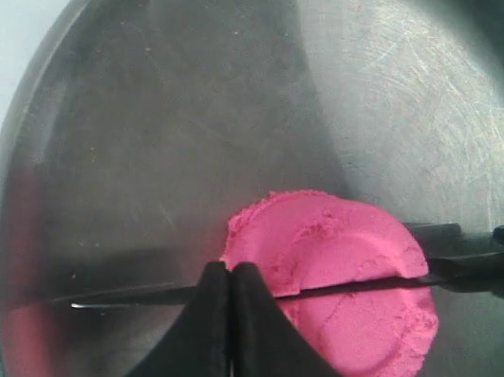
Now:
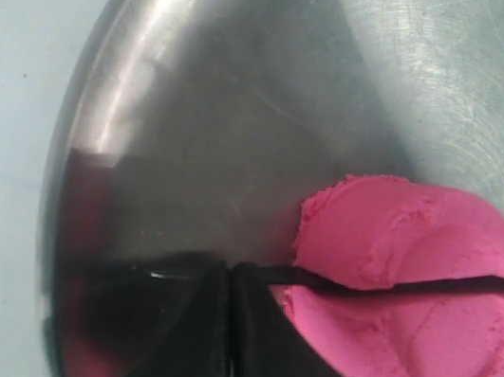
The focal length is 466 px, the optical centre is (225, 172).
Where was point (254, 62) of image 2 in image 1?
[184, 88]
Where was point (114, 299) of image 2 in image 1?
[57, 305]
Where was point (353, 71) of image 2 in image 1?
[277, 92]
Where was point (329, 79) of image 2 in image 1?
[255, 100]
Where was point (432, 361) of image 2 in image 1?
[341, 347]
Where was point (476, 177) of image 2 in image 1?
[396, 182]
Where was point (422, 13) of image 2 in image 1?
[341, 37]
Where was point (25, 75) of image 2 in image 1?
out of view
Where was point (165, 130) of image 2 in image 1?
[102, 151]
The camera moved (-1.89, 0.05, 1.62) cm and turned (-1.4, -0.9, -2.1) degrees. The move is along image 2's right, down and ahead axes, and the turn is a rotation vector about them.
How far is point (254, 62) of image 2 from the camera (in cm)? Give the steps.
In image 1: (184, 88)
Lens distortion: small
Without the rotation = (184, 88) rotated by (1.4, 0.9, 2.1) degrees = (195, 75)
Disparity in x = 195 - 254 = -59 px
Pixels from centre = 195 - 225 = -30 px
Depth = (focal length · move right - pixels from centre · move ahead) / disparity = (466 · (-1.89) - (-30) · 1.62) / (-59) = (-880.74 - (-48.6)) / (-59) = -832.14 / (-59) = 14.1 cm
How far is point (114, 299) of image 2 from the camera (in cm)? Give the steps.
In image 1: (57, 305)
Lens distortion: small
Without the rotation = (57, 305) rotated by (1.4, 0.9, 2.1) degrees = (62, 286)
Disparity in x = 62 - 114 = -52 px
Pixels from centre = 62 - 225 = -163 px
Depth = (focal length · move right - pixels from centre · move ahead) / disparity = (466 · (-1.89) - (-163) · 1.62) / (-52) = (-880.74 - (-264.06)) / (-52) = -616.68 / (-52) = 11.9 cm
